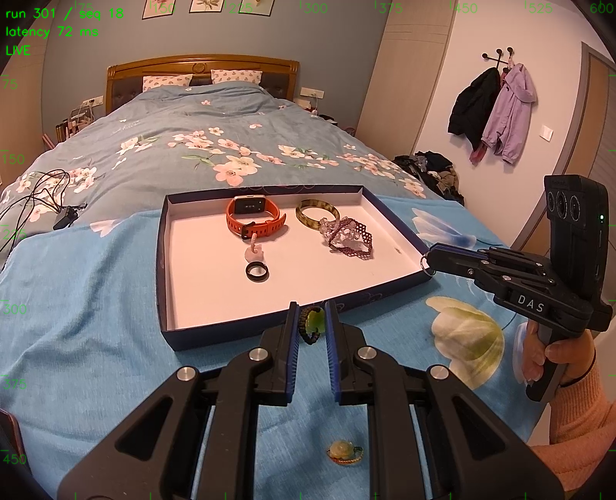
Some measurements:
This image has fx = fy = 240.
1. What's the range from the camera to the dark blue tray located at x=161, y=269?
7 in
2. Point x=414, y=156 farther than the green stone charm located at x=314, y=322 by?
58 in
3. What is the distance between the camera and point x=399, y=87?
70 in
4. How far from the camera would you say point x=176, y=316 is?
7 in
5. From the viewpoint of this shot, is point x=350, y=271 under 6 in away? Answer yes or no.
No
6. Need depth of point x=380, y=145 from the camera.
87 in
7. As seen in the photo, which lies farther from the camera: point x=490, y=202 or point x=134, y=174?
Point x=490, y=202
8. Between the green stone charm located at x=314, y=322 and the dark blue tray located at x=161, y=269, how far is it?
6 in
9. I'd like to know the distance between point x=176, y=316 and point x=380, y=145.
97 in
